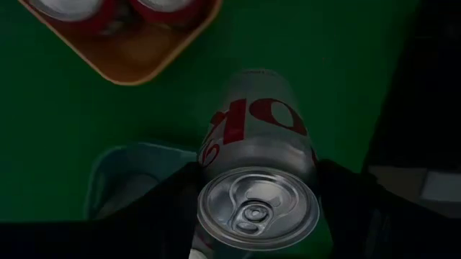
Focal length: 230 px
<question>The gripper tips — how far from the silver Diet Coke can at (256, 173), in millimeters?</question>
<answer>16 millimeters</answer>
